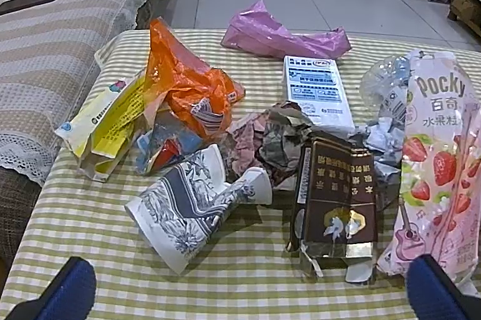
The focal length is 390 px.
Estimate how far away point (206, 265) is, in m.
0.231
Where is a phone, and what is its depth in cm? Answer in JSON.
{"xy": [31, 0], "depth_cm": 76.4}
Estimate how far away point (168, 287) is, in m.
0.218
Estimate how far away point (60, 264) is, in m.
0.219
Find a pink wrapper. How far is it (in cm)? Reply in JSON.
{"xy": [253, 31], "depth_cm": 41.6}
